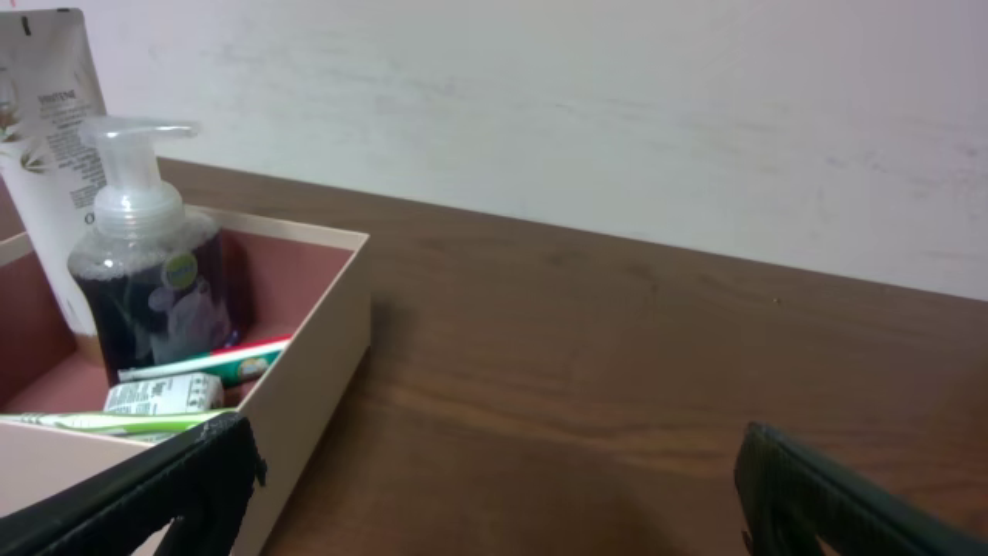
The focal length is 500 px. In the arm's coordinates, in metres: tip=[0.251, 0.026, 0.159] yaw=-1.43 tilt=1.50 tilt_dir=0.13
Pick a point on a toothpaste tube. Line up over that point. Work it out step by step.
Toothpaste tube: pixel (235, 363)
Going straight down, the gripper lands: below the image
Error right in the image ≈ -0.149 m
Error up in the image ≈ 0.179 m
Image right, in the arm's axes = (cos(yaw), sin(yaw)) = (cos(-1.43), sin(-1.43)) = (0.140, -0.990)
Image up, in the arm's axes = (-sin(yaw), cos(yaw)) = (0.990, 0.140)
Move = error right × image right + error up × image up = -0.149 × (0.140, -0.990) + 0.179 × (0.990, 0.140) = (0.156, 0.173) m
Goal = tip + move = (0.251, 0.026) + (0.156, 0.173) = (0.407, 0.199) m
Distance to move = √(0.156² + 0.173²) = 0.233 m
Lined up before moving (within 0.02 m)? 0.233 ≥ 0.02, so no
